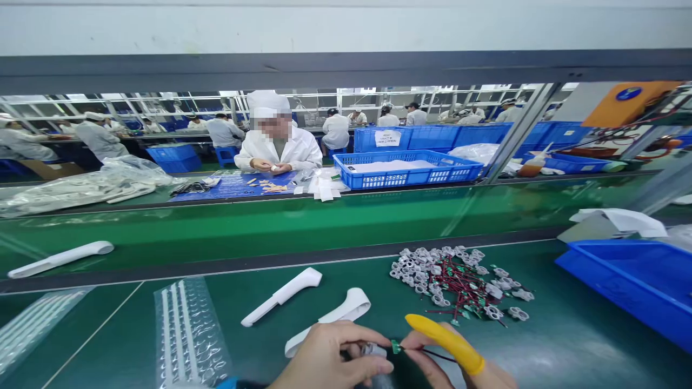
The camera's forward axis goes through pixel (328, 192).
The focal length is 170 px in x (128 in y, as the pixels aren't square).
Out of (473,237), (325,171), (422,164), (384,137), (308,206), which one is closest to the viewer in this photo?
(473,237)

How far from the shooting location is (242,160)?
0.959 metres

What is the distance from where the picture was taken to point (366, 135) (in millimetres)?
1691

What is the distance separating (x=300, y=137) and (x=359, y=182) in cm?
53.8

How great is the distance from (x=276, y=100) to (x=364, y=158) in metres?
0.571

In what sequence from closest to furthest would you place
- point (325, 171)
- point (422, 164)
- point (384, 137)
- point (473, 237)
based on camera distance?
1. point (473, 237)
2. point (325, 171)
3. point (422, 164)
4. point (384, 137)

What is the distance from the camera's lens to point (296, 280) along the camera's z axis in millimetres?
296

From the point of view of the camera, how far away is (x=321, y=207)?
2.071 feet

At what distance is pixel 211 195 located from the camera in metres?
0.692

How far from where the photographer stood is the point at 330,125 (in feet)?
9.405

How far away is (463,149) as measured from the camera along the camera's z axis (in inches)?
32.92

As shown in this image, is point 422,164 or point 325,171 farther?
point 422,164

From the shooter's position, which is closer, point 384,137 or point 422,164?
point 422,164

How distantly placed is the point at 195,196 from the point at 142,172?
279 mm

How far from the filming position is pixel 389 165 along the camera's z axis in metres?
0.939

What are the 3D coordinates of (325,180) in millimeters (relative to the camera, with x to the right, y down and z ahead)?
(-16, -75, 773)

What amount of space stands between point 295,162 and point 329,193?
0.415 metres

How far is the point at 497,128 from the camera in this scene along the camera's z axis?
173.5cm

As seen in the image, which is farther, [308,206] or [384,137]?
[384,137]

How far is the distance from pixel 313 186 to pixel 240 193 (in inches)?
12.03

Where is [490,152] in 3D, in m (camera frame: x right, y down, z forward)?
(0.794, -0.262, 0.816)

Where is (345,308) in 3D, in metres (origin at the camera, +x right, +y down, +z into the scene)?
(0.025, 0.239, 0.260)

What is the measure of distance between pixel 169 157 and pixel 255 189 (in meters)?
3.102
